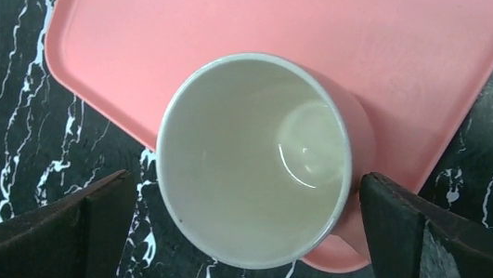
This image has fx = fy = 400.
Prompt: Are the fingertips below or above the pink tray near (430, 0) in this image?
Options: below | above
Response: below

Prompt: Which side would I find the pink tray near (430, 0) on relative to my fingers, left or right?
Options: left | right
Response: right

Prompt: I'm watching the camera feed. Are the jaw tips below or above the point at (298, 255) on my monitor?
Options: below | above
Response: above

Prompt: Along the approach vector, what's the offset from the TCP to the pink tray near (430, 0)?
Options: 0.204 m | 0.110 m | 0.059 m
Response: 0.110 m

